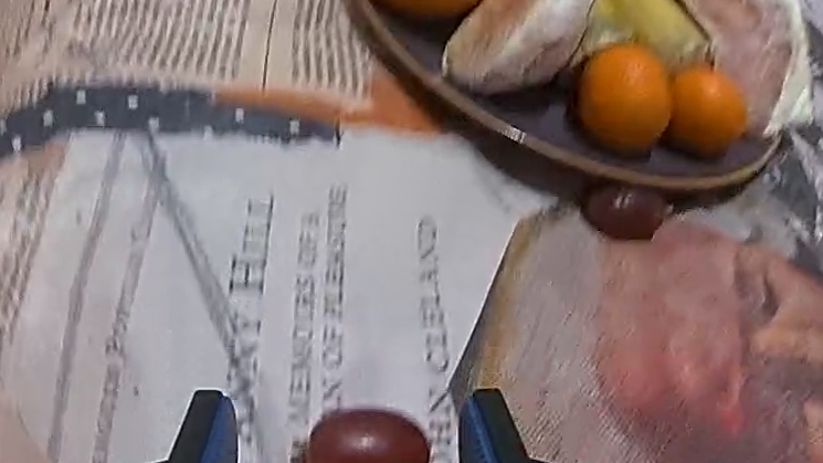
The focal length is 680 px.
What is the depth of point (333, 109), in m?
0.212
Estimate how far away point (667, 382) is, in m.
0.171
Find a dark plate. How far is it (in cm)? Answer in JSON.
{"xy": [528, 130], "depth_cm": 21.9}
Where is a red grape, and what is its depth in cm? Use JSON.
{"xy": [368, 456], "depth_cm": 13.7}
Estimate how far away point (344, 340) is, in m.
0.166
